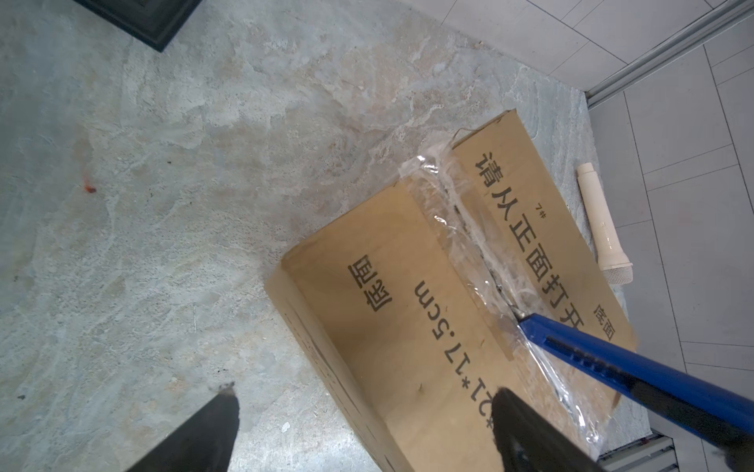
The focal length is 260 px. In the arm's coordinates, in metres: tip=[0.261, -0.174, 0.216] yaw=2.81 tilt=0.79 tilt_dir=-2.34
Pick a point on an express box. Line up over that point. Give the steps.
Express box: pixel (407, 306)
Going straight down, the gripper lands at: (285, 347)
Offset right in the picture ≈ 0.037 m
Offset up in the picture ≈ 0.034 m
Picture right, in the arm's axes = (cos(yaw), sin(yaw)) = (cos(2.81), sin(2.81)) = (-0.946, 0.326)
Picture up, in the arm's axes = (-sin(yaw), cos(yaw)) = (-0.326, -0.946)
Move = offset right × picture right + offset up × picture up = 0.037 × (-0.946, 0.326) + 0.034 × (-0.326, -0.946) = (-0.046, -0.020) m
New position = tip + move = (0.261, -0.174) + (-0.046, -0.020) = (0.215, -0.194) m
Distance to move = √((-0.046)² + (-0.020)²) = 0.050 m
Already lined up (within 0.02 m)? 0.050 ≥ 0.02, so no
